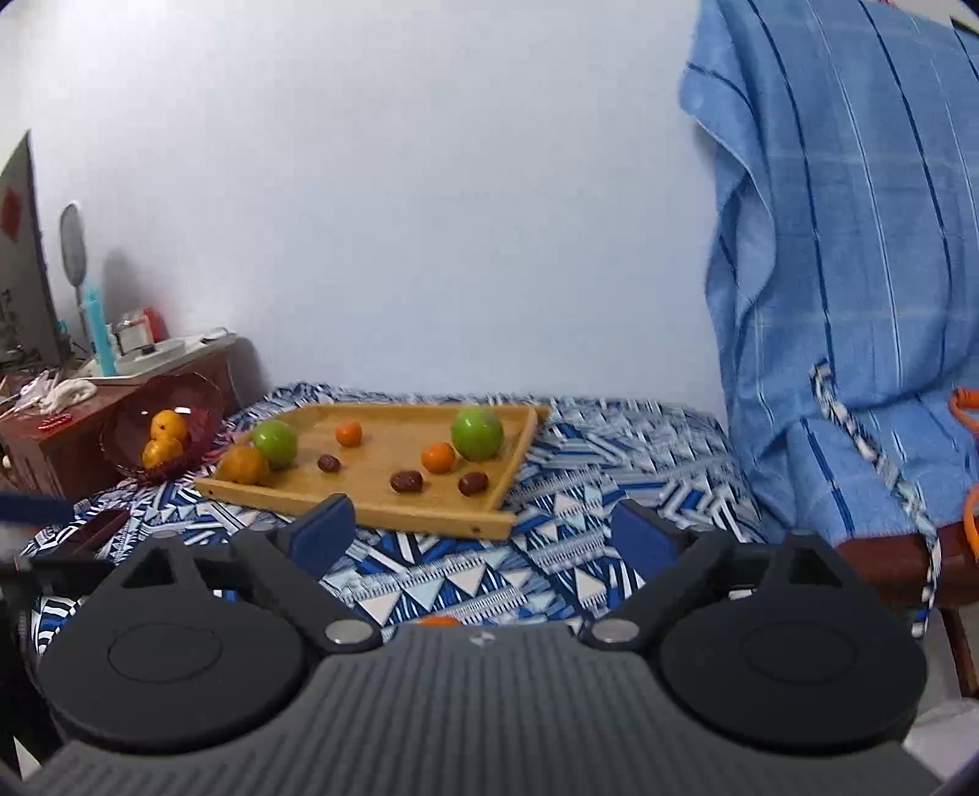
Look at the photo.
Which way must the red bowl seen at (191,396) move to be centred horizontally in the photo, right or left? right
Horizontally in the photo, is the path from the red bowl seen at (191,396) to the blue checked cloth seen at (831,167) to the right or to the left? right
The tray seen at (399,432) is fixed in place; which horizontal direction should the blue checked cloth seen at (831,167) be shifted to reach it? left
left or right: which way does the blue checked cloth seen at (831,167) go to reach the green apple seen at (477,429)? left
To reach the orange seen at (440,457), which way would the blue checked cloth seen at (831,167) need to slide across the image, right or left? left
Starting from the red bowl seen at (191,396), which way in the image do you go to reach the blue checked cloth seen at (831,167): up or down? up
